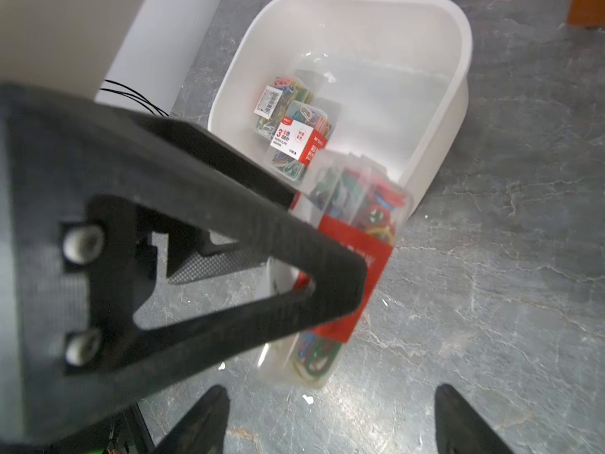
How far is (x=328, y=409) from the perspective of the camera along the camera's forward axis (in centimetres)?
24.7

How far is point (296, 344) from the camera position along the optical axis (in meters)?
0.095

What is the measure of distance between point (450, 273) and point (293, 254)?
175 millimetres

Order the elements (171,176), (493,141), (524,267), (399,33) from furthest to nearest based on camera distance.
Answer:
(399,33)
(493,141)
(524,267)
(171,176)

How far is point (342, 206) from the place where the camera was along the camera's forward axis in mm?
84

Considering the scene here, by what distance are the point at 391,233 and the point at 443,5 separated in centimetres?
17.7

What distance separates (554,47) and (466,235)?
139mm

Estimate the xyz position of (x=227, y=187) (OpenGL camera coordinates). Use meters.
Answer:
(-0.016, 0.008, -0.067)

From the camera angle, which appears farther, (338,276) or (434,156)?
(434,156)

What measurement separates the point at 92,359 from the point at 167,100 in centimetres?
62.0

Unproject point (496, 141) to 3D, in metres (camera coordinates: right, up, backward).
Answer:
(0.143, 0.059, -0.206)

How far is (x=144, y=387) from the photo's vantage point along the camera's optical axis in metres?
0.071

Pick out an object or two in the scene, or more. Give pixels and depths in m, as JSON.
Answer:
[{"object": "storage box", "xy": [460, 72], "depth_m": 0.168}]

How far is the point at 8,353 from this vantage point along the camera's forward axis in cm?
5.9

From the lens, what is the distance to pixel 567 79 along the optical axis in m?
0.186

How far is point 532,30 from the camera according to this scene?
0.205 metres

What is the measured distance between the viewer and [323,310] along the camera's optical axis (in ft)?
0.268

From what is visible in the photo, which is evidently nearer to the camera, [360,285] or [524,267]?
[360,285]
